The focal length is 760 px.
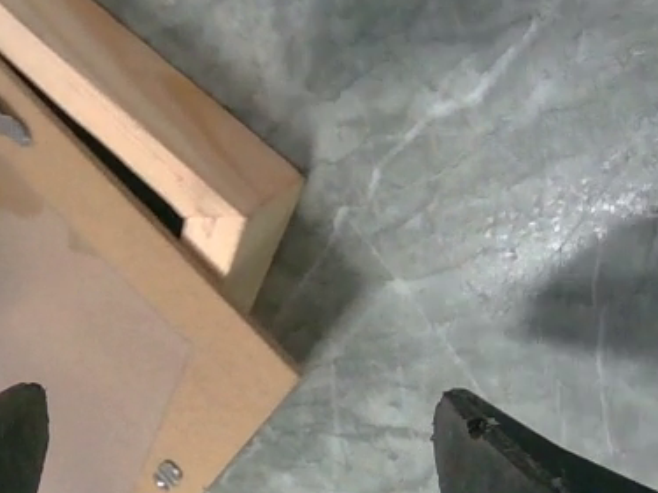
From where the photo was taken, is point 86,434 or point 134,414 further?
point 86,434

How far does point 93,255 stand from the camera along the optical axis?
20.8 centimetres

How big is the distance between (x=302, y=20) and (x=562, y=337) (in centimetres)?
8.1

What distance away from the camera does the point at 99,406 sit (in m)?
0.264

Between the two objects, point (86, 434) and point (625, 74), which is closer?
point (625, 74)

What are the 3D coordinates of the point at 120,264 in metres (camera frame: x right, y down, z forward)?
(-0.055, 0.005, 0.198)

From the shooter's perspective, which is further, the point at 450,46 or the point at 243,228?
the point at 243,228

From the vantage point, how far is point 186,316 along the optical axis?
0.621 ft

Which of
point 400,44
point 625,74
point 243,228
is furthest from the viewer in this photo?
point 243,228

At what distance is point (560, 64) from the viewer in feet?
0.417

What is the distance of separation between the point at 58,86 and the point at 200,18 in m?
0.039

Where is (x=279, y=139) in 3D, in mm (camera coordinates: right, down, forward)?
(-11, -24, 173)

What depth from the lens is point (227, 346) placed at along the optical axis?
0.183 metres

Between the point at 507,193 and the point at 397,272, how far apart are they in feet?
0.118

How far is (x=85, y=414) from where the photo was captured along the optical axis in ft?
0.916

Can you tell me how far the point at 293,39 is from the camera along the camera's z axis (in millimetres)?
157

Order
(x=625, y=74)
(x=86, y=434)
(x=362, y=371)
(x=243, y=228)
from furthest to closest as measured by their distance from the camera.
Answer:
1. (x=86, y=434)
2. (x=362, y=371)
3. (x=243, y=228)
4. (x=625, y=74)

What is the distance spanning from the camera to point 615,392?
15.1 cm

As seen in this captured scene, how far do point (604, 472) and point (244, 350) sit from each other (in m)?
0.098

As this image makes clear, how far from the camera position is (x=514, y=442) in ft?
0.356

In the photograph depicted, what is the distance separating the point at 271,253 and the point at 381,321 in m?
0.033

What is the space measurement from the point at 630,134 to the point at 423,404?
8.7 cm

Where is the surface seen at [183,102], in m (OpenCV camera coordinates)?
(-0.034, -0.033, 0.177)
